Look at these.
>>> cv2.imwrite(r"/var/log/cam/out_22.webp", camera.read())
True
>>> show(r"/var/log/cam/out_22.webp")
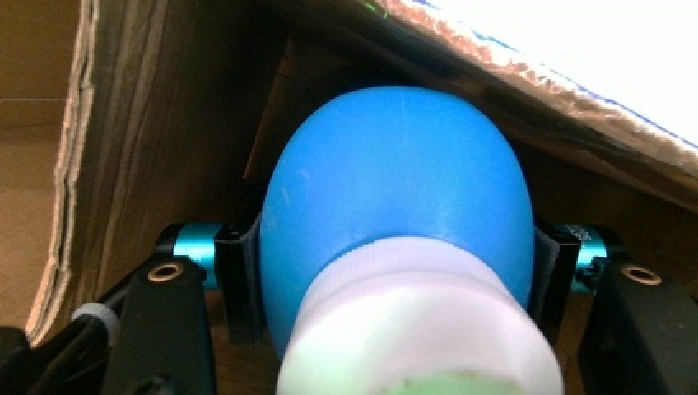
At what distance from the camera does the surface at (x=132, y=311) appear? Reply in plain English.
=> Maybe 6.1 centimetres.
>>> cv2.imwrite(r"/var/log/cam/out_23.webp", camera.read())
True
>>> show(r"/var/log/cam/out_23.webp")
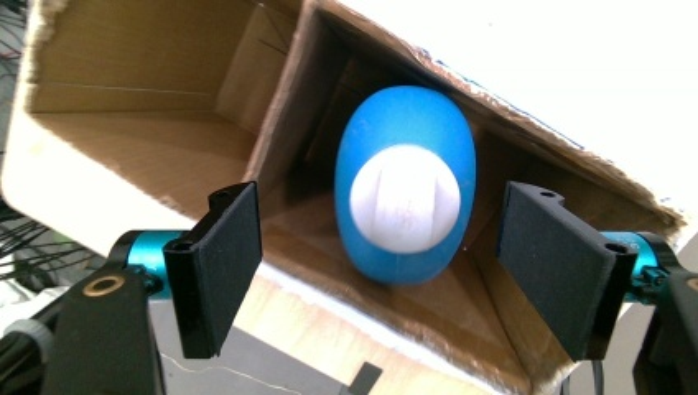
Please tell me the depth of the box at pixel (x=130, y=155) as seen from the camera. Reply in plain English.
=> It's 16.4 centimetres away.
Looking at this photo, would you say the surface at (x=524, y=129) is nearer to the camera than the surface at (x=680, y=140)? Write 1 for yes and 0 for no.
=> 1
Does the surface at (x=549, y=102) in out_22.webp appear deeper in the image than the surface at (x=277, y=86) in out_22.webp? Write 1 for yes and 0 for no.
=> 0
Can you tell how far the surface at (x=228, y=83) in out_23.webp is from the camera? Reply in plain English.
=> Maybe 29.7 centimetres.
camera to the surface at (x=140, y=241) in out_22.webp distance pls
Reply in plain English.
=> It's about 9.8 centimetres away.
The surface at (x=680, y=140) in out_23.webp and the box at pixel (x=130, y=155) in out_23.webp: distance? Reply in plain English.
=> ~36.1 centimetres
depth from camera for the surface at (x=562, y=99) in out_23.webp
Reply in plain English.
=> I'd estimate 26.7 centimetres.
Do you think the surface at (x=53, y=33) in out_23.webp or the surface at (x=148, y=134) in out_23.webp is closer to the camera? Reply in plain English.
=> Should be the surface at (x=53, y=33) in out_23.webp.
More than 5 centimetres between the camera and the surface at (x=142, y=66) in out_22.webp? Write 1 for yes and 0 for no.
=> 1
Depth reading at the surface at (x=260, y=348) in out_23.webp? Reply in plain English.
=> The depth is 120.6 centimetres.
